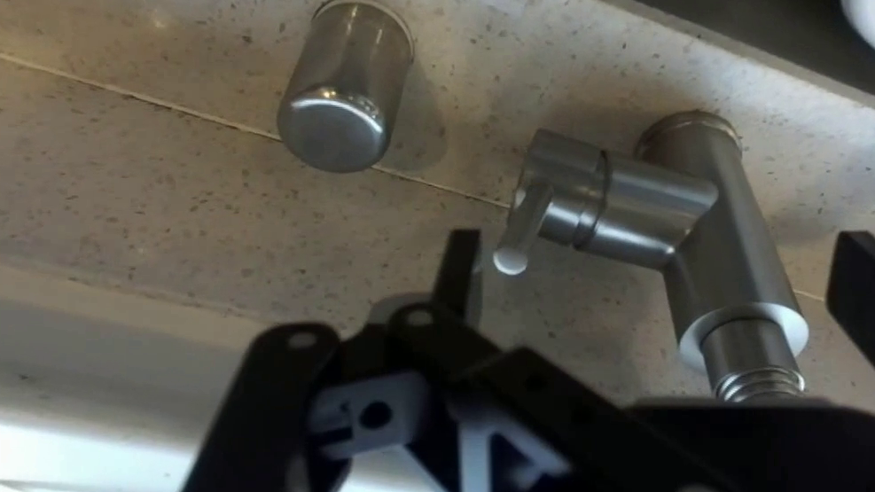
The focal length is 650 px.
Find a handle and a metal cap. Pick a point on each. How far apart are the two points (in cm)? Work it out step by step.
Handle: at (522, 230), depth ≈ 22.0 cm
Metal cap: at (340, 92), depth ≈ 23.7 cm
Gap in the image plane ≈ 8.2 cm
Depth gap = 23.7 − 22.0 = 1.7 cm
Distance = √(gap in the image plane² + depth gap²) = √(8.2² + 1.7²) = 8.4 cm
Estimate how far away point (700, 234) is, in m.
0.263
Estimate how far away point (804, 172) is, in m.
0.341
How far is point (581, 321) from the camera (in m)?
0.315
